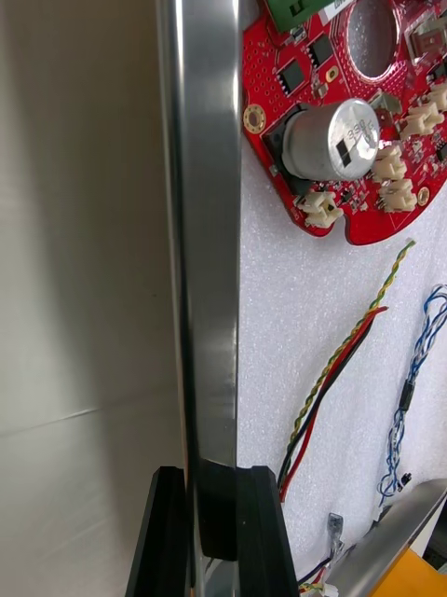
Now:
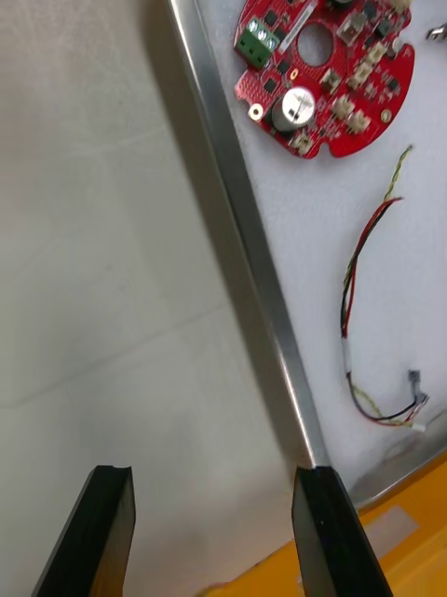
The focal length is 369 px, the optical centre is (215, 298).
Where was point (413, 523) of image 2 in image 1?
out of view
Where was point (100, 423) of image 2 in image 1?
[52, 498]
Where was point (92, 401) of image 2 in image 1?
[54, 468]
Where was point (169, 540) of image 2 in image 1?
out of view
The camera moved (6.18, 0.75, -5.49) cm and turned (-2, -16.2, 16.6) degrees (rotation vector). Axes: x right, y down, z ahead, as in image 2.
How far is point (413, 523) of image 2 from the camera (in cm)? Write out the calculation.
Match in image 1: out of view, so can't triangulate
Estimated depth ≈ 25.6 cm
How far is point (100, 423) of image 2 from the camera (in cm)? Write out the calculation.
Match in image 1: (52, 498)
Lens distortion: small
With the camera's turn undone = (52, 498) rotated by (2, 16.2, -16.6) degrees = (222, 492)
Disparity in x = 222 - 100 = 122 px
Pixels from centre = 222 - 215 = 7 px
Depth = (focal length · move right - pixels from centre · move ahead) / disparity = (369 · 6.18 - 7 · (-5.49)) / 122 = (2280.42 - (-38.43)) / 122 = 2318.85 / 122 = 19.0 cm
